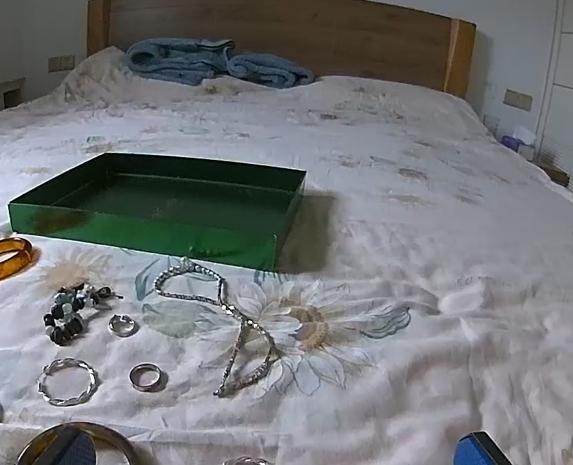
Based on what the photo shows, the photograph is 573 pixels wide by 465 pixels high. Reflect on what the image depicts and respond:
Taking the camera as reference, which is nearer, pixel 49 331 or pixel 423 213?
pixel 49 331

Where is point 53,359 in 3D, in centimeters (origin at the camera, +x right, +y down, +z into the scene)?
(-15.6, 7.8, 24.1)

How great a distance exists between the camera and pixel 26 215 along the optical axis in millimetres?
391

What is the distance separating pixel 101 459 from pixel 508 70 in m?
2.318

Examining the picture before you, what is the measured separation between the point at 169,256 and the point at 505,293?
32.3 cm

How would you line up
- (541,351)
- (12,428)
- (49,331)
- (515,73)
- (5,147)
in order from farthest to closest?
(515,73) > (5,147) > (541,351) > (49,331) > (12,428)

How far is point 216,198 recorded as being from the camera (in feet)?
1.713

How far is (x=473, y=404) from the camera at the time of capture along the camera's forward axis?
24.2 centimetres

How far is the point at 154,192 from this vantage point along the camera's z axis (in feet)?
1.731

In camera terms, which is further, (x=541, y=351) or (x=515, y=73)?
(x=515, y=73)

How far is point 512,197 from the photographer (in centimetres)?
70.7

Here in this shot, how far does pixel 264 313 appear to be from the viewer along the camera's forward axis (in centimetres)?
31.2

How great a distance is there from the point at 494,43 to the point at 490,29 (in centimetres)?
7.4

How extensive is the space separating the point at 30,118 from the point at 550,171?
6.985 ft

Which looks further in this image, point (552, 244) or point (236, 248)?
point (552, 244)

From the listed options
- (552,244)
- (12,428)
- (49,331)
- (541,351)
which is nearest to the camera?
(12,428)

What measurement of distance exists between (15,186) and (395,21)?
1783 mm

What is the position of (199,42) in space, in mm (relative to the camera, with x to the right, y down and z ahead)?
(-343, -789, 1591)

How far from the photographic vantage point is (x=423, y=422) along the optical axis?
0.742ft

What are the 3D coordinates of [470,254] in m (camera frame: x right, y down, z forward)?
(0.204, 0.019, 0.442)

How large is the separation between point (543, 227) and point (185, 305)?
0.553 metres

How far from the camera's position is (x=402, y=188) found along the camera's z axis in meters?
0.630

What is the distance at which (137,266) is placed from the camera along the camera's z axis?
358mm
